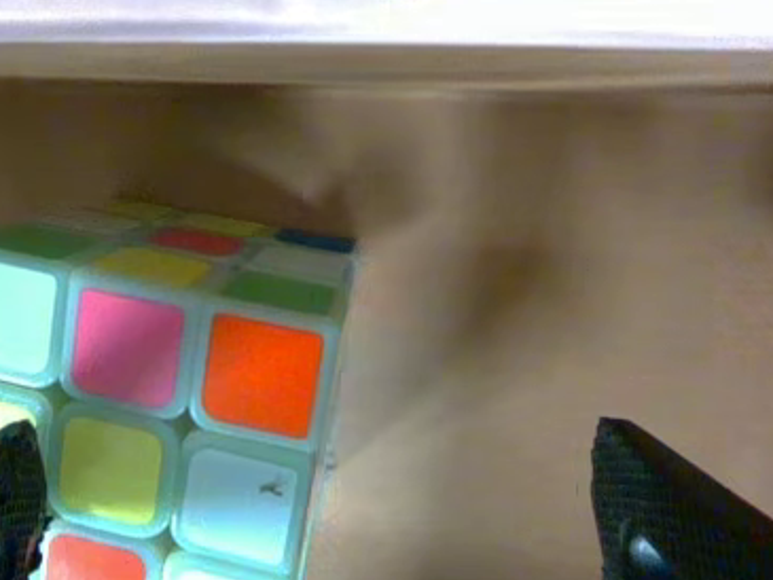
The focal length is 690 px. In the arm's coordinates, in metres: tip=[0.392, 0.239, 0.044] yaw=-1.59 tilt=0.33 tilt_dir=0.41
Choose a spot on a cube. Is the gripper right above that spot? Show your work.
Cube: pixel (138, 413)
Going straight down, the gripper lands at: (301, 453)
Error right in the image ≈ -0.024 m
Error up in the image ≈ 0.005 m
Image right, in the arm's axes = (cos(yaw), sin(yaw)) = (cos(-1.59), sin(-1.59)) = (-0.019, -1.000)
Image up, in the arm's axes = (-sin(yaw), cos(yaw)) = (1.000, -0.019)
Move = error right × image right + error up × image up = -0.024 × (-0.019, -1.000) + 0.005 × (1.000, -0.019) = (0.005, 0.024) m
New position = tip + move = (0.392, 0.239) + (0.005, 0.024) = (0.397, 0.263) m
Distance to move = √(0.005² + 0.024²) = 0.025 m
Lined up (within 0.02 m)? 0.025 ≥ 0.02, so no
